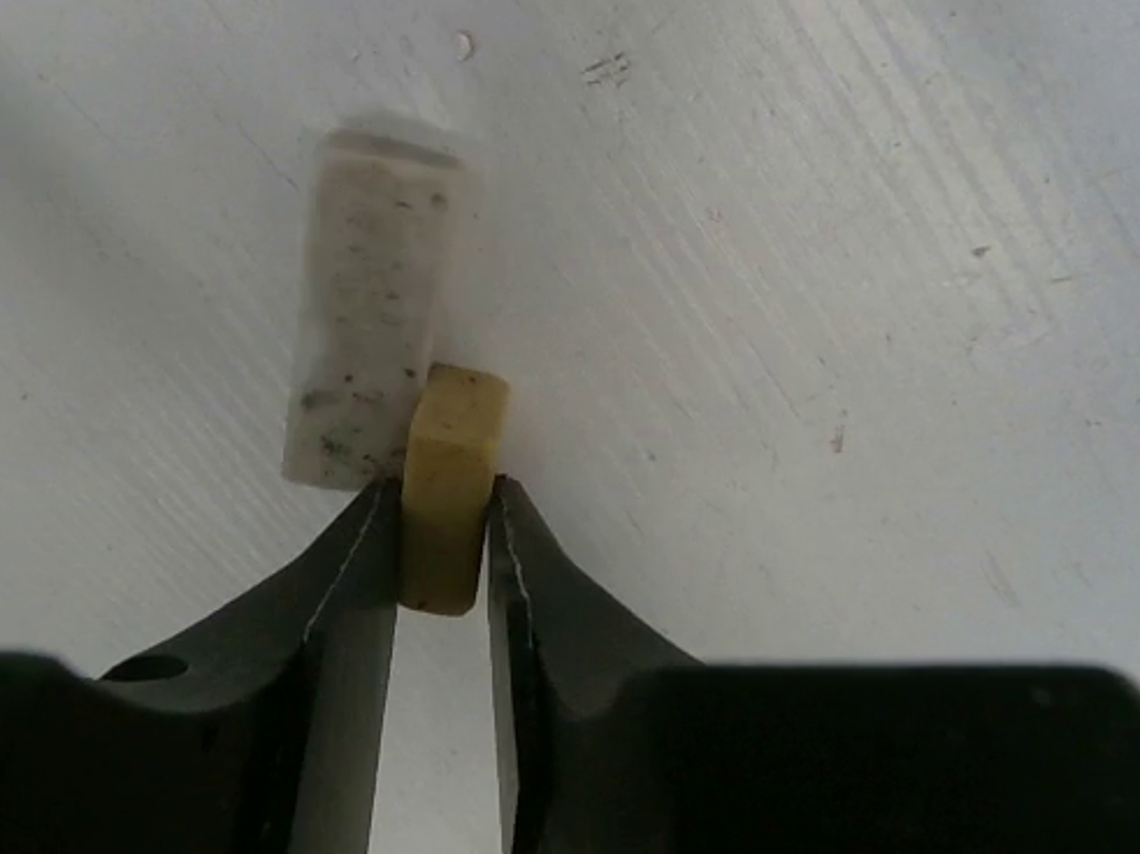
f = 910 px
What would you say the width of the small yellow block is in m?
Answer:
0.012
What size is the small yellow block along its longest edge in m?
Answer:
0.039
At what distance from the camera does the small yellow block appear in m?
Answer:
0.136
